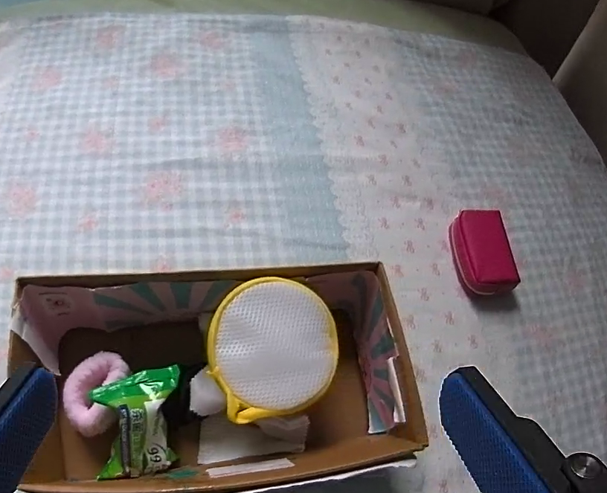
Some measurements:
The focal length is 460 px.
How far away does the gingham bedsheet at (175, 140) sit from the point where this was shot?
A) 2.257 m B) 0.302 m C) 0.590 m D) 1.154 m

C

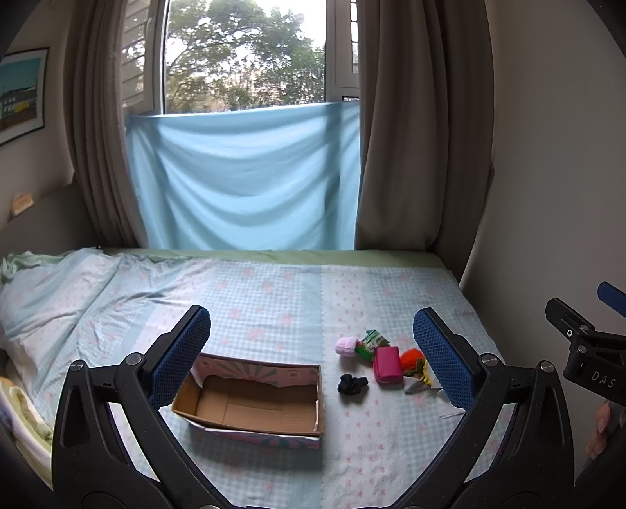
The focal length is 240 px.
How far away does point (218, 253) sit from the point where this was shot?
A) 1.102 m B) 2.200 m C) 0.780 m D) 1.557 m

A

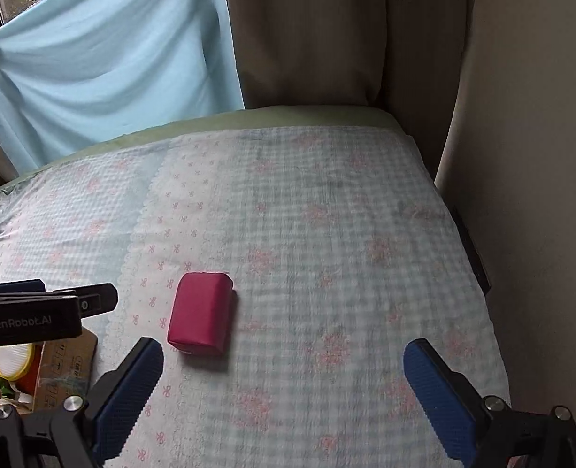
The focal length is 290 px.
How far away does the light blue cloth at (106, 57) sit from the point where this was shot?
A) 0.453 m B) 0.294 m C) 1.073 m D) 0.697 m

D

